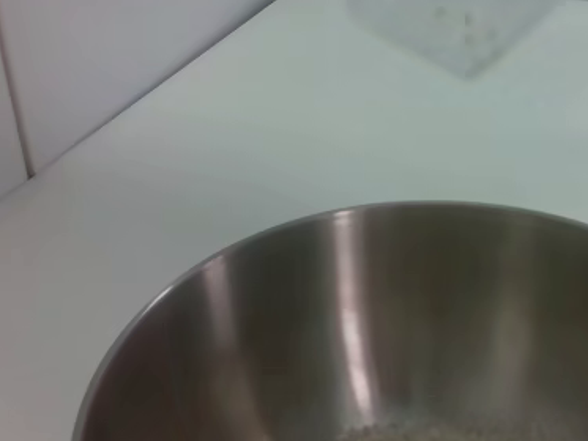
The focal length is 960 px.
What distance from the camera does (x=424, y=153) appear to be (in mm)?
575

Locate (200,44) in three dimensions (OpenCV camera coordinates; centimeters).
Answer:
(-6.8, -13.0, 70.9)

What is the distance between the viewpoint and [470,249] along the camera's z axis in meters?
0.371

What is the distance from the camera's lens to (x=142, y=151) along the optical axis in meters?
0.589

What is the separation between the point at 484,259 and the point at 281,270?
8.1 centimetres

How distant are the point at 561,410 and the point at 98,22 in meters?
0.369

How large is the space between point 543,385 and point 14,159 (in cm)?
32.5

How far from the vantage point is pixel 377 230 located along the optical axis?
369 mm

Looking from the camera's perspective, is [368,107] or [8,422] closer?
[8,422]

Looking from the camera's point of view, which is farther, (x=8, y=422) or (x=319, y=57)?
(x=319, y=57)

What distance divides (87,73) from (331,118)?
0.503 ft

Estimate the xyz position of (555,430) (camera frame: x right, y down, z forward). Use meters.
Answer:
(0.101, 0.081, 0.371)

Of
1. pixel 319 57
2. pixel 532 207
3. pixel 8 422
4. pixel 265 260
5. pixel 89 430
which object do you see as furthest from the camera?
pixel 319 57

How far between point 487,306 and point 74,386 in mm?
180

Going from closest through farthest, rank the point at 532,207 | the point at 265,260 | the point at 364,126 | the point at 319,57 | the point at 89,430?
the point at 89,430
the point at 265,260
the point at 532,207
the point at 364,126
the point at 319,57

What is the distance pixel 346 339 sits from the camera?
1.234ft

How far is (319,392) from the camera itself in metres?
0.374

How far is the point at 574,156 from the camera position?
563mm

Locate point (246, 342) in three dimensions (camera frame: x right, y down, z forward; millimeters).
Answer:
(-17, 44, 348)

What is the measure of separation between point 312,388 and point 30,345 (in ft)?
0.482

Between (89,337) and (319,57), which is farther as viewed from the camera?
(319,57)

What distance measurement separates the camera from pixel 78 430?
27.0 cm

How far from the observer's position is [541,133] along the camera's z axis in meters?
0.589
